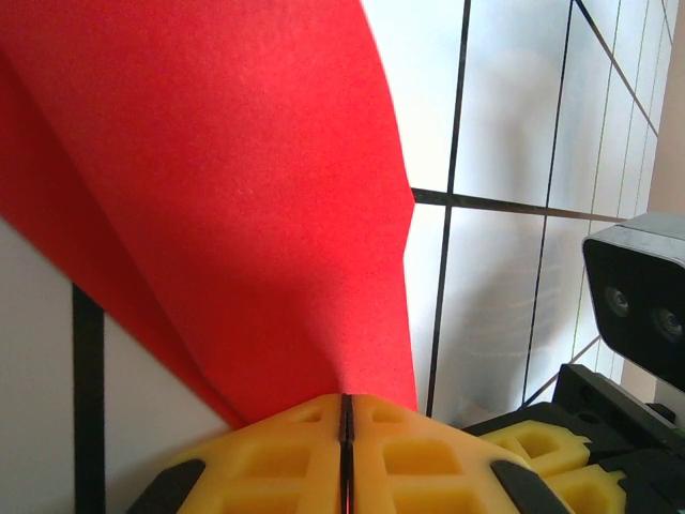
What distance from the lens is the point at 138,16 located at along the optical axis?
5.6cm

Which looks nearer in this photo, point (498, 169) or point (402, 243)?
point (402, 243)

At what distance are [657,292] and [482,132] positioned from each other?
71mm

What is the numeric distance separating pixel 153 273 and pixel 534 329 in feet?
0.66

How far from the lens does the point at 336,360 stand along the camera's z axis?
0.10 m

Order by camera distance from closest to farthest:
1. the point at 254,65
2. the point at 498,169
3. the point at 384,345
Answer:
the point at 254,65 < the point at 384,345 < the point at 498,169

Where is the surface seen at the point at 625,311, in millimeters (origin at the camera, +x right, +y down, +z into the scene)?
(93, 17, 137)

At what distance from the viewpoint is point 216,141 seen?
0.07 meters

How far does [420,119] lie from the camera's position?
0.11 m

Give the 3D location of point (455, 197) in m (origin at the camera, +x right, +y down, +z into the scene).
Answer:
(0.036, -0.019, 0.132)

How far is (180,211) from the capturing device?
0.212ft

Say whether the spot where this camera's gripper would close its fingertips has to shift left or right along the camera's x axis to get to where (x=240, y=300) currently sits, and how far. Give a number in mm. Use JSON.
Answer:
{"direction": "left", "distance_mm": 19}

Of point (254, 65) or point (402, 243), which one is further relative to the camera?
point (402, 243)

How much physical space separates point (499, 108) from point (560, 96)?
7.3 cm

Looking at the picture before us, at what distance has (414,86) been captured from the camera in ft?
0.35

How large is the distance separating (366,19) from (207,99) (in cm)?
4.5

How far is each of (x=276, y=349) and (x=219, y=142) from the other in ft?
0.13

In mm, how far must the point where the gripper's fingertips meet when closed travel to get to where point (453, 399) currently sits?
71

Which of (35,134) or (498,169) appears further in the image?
(498,169)

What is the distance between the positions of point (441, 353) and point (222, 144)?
10.1 cm

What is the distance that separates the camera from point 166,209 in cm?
6.3

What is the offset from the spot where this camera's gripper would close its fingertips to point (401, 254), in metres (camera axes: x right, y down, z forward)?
(0.015, -0.036, 0.018)

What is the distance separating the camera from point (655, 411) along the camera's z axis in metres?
0.14

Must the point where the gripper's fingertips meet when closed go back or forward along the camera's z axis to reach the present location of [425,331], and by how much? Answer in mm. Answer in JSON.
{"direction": "forward", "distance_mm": 35}

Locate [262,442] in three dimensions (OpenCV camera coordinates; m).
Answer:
(-0.013, 0.031, 0.071)

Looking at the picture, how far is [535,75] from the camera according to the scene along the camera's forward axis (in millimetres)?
170

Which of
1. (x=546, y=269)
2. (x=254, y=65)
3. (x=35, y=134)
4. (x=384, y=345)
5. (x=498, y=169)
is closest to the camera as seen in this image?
(x=35, y=134)
